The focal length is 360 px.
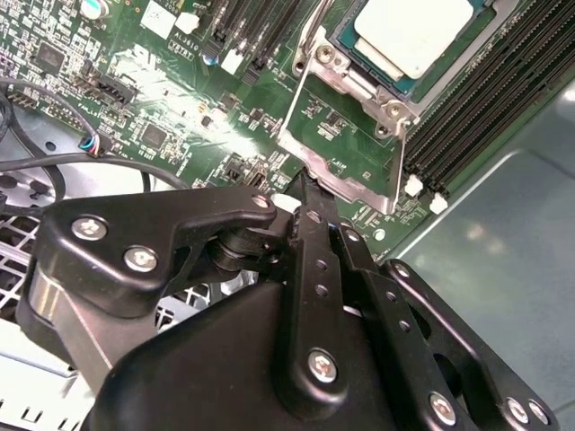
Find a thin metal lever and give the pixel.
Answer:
(311,40)

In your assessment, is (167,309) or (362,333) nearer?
(362,333)

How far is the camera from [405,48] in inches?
6.49

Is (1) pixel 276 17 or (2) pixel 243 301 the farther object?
(1) pixel 276 17

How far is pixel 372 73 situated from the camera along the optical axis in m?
0.174

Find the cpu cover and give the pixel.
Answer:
(368, 193)

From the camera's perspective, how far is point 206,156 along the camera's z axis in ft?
0.656

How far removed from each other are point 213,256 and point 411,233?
161mm

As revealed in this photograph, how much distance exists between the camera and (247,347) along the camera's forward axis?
6.7 cm

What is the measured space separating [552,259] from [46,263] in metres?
0.179

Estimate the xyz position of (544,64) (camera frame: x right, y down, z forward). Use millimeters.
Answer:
(130, -75, 177)

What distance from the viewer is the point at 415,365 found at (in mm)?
73

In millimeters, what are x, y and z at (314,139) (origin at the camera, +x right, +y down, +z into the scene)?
(16, -41, 196)

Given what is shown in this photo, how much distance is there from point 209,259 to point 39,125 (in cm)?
16.1

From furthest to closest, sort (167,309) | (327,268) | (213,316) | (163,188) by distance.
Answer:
(163,188)
(167,309)
(327,268)
(213,316)

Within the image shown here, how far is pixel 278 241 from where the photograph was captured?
11.7 centimetres

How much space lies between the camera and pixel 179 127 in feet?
0.625

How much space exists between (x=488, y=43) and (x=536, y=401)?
15.9 centimetres

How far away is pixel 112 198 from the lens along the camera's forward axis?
81 millimetres
